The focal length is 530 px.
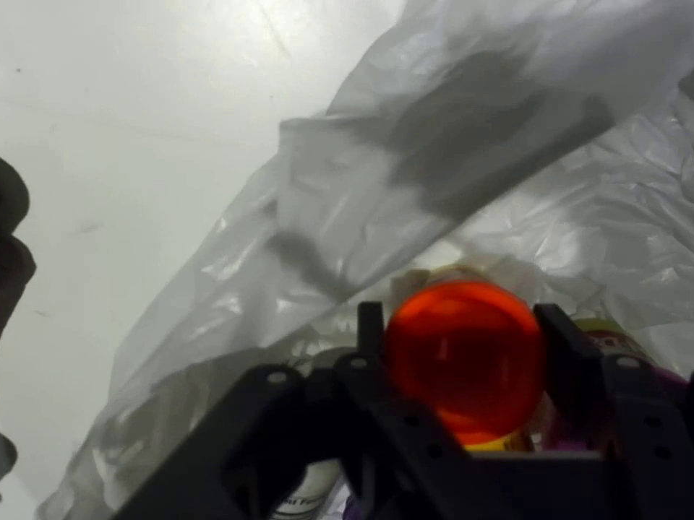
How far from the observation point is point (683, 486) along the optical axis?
0.077m

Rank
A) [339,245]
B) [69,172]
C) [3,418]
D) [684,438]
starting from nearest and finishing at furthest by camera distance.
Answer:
[684,438]
[339,245]
[69,172]
[3,418]

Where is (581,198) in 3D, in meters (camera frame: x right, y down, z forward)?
(0.083, -0.022, 0.186)

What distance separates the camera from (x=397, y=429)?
0.093m

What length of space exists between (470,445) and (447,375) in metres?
0.022

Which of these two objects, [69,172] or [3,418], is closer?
[69,172]

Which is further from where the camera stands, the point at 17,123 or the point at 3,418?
the point at 3,418

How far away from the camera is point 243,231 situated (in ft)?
0.668

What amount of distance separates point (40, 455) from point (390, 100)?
24.6cm

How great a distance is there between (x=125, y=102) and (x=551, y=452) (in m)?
0.187

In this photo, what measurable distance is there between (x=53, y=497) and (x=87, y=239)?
144 mm

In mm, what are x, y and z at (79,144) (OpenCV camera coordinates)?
(-105, -45, 211)

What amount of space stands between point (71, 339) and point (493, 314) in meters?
0.192

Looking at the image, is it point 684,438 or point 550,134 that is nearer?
point 684,438

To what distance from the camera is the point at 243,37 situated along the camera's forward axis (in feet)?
0.619

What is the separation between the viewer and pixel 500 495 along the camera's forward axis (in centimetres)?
7.5

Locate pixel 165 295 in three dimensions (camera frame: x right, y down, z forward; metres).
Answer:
(-0.076, 0.015, 0.227)

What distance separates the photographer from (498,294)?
0.151m

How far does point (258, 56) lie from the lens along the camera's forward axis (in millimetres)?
190

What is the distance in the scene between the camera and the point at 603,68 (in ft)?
0.543

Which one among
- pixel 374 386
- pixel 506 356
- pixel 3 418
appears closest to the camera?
pixel 374 386

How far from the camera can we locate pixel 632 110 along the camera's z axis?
0.549 ft
